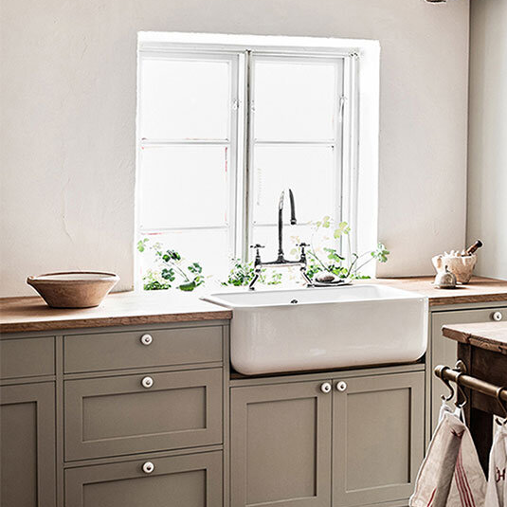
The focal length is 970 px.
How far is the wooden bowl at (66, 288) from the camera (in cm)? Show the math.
Opposite edges: (26, 281), (118, 281)
Physical size ≈ 33.9 cm
Size in pixels = 118 - 26 = 92 px
Depth = focal length · physical size / size in pixels = 970 · 33.9 / 92 = 357.4 cm
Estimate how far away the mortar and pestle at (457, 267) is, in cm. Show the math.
Opposite edges: (433, 265), (482, 246)
Physical size ≈ 23.9 cm
Size in pixels = √((482 - 433)² + (265 - 246)²) = 53 px
Depth = focal length · physical size / size in pixels = 970 · 23.9 / 53 = 437.4 cm
